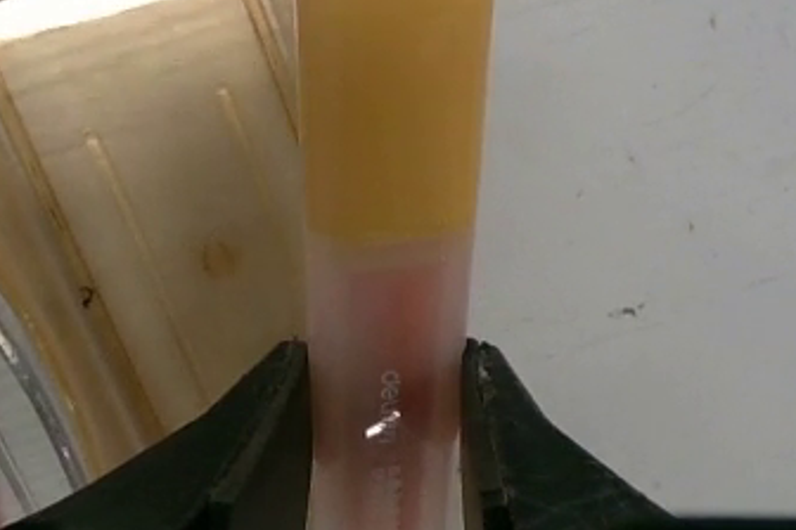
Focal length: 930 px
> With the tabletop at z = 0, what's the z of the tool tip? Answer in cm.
9.2
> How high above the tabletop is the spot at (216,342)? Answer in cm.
0.0
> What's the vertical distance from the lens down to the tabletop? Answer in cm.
23.0
